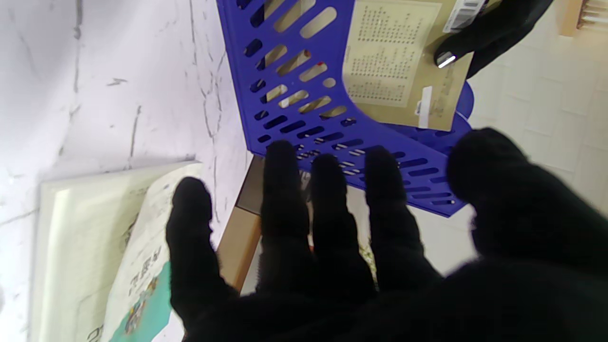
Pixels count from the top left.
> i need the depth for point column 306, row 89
10.3in.
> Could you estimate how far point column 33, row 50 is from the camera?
I'd say 5.0in.
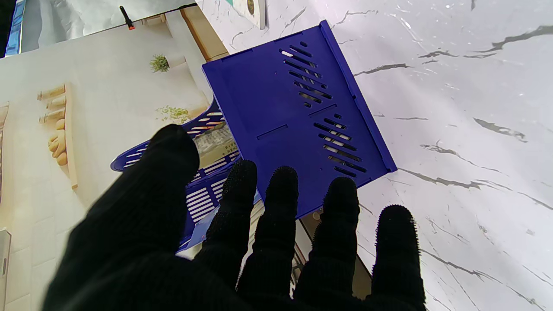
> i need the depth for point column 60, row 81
33.3in.
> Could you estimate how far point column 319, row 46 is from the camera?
I'd say 8.9in.
